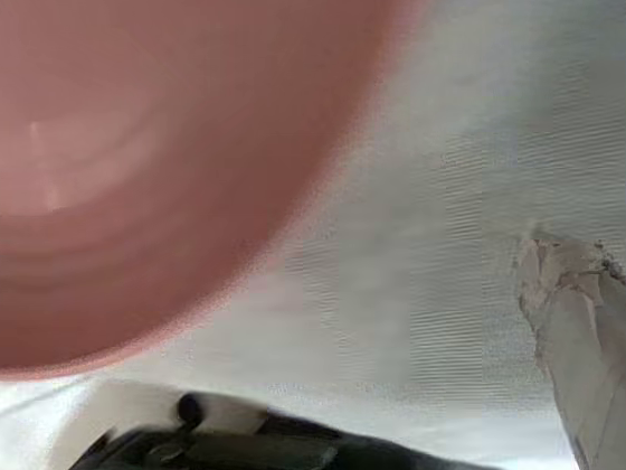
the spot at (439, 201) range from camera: 13.8 cm
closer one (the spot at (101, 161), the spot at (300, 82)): The spot at (300, 82)
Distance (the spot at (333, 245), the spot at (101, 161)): 5.5 cm
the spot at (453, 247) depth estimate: 13.8 cm
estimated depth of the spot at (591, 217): 13.8 cm
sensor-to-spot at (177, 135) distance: 14.7 cm
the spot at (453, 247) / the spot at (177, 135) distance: 5.8 cm
